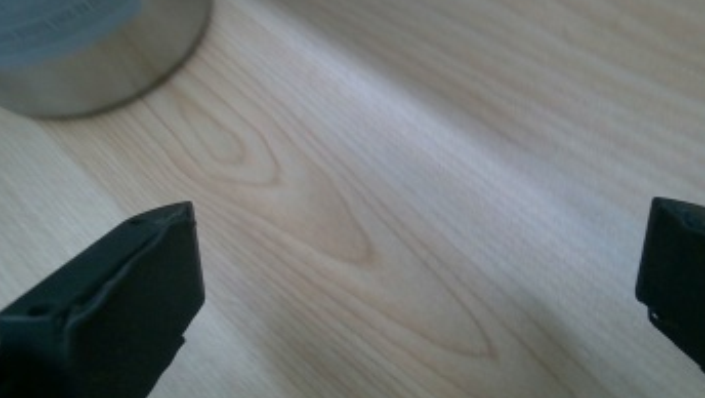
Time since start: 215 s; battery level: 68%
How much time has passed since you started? It has been 215 seconds since I started.
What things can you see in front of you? A metallic round container, a wooden surface and black gripper fingers
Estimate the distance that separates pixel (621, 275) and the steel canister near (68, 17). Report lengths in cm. 15.9cm
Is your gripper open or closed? Open
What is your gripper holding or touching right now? Nothing
